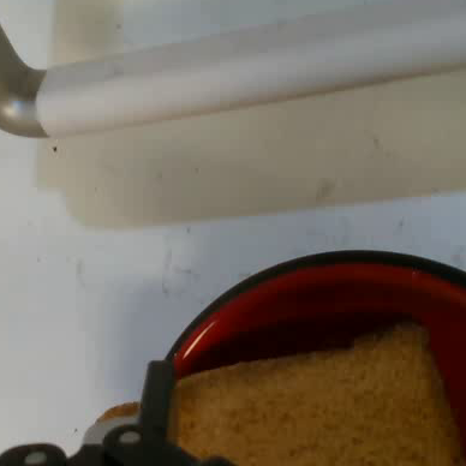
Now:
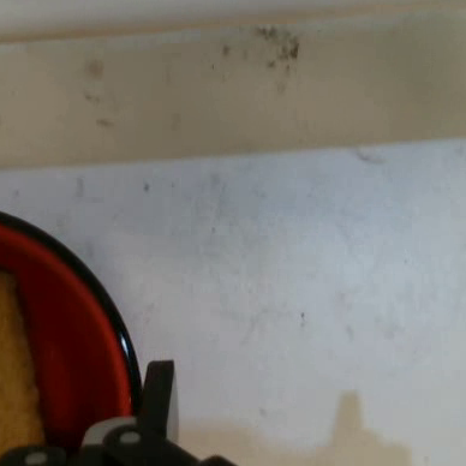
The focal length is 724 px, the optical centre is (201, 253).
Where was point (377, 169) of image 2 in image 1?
out of view
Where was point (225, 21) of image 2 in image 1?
out of view
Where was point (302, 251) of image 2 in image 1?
out of view
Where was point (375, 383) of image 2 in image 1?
out of view
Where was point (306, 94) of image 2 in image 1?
out of view
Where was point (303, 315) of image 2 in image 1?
out of view
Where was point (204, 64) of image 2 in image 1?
out of view
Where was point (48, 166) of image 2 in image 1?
[439, 192]
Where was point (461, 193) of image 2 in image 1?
out of view
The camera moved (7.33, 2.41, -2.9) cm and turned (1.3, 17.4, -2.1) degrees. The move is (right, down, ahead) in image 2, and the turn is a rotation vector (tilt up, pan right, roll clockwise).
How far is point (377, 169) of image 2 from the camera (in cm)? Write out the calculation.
Same point in image 1: out of view, so can't triangulate
Estimated depth ≈ 32.1 cm
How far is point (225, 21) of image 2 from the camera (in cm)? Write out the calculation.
Same point in image 1: out of view, so can't triangulate
Estimated depth ≈ 21.6 cm
